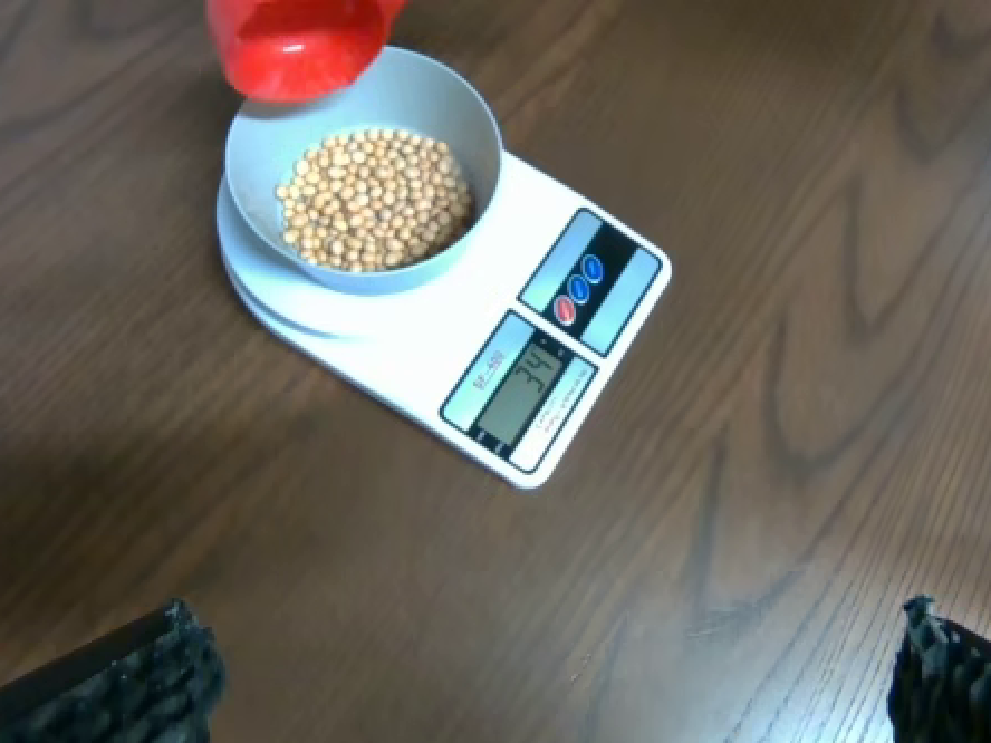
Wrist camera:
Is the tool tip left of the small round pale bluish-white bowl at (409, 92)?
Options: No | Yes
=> No
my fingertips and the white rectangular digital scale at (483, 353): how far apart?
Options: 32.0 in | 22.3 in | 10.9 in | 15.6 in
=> 10.9 in
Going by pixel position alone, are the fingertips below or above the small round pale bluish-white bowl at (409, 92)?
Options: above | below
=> below
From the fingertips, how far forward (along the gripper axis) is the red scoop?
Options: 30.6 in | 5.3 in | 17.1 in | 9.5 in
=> 9.5 in
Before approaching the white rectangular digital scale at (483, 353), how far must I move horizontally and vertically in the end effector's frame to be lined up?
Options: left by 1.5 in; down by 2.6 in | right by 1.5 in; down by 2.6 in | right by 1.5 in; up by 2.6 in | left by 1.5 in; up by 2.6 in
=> left by 1.5 in; down by 2.6 in
